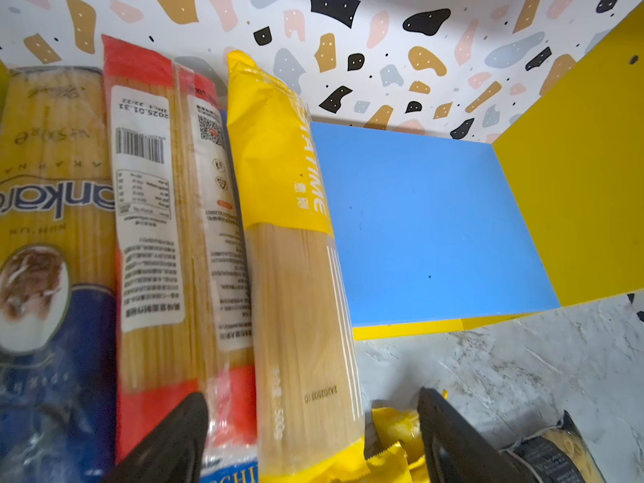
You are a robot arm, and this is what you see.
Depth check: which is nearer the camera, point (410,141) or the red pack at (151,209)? The red pack at (151,209).
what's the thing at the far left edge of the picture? a blue pack of spaghetti
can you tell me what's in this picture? a gripper is close to several packs of long dry pasta, with a blue and yellow panelled container beside them and a speckled pattern behind.
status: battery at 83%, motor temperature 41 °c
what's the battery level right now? the battery is at 83%.
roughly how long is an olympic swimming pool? 50 metres
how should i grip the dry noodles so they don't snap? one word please gently
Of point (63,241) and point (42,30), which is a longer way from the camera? Point (42,30).
